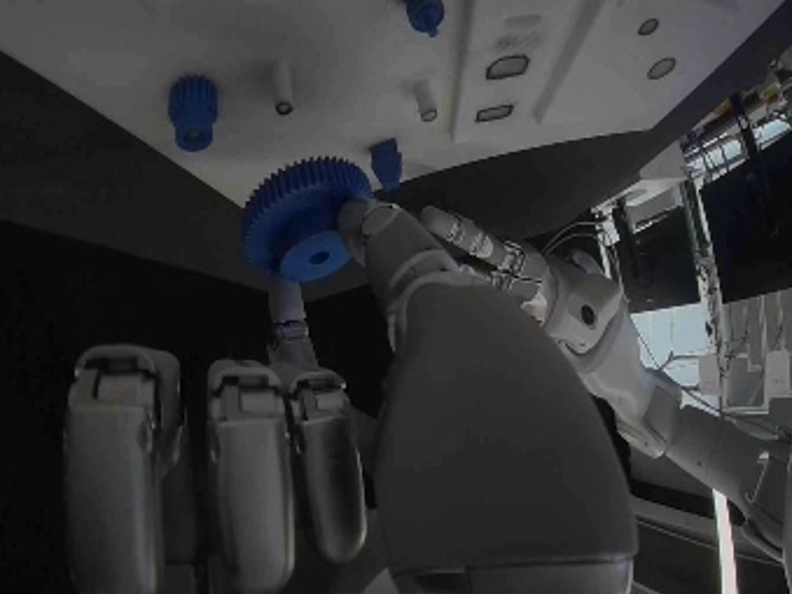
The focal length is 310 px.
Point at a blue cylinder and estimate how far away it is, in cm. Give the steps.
Location: (195, 108)
Opposite edges: (193, 76), (193, 150)
Span in pixels = 150 − 76 = 74 px
True span ≈ 2.6 cm
Distance from the camera = focal length × true span / span in pixels = 310 × 2.6 / 74 = 10.9 cm
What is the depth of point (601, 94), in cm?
15.7
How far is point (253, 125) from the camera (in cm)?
14.5
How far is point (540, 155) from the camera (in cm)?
25.5
